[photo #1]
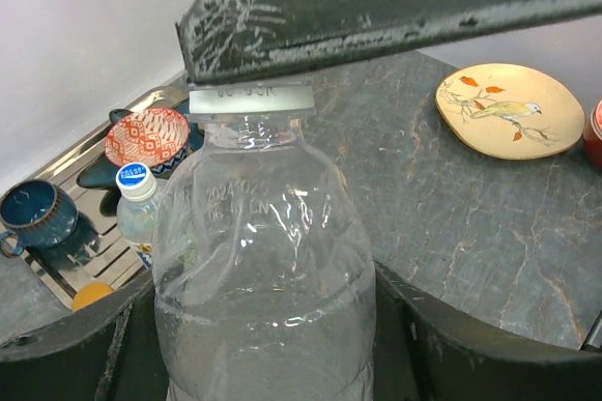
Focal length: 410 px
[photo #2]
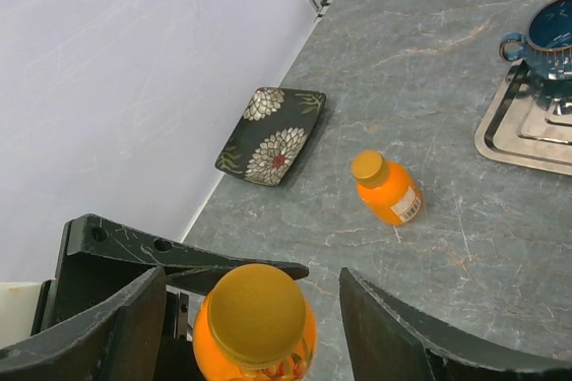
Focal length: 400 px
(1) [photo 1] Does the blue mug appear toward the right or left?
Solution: left
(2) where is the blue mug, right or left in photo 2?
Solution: right
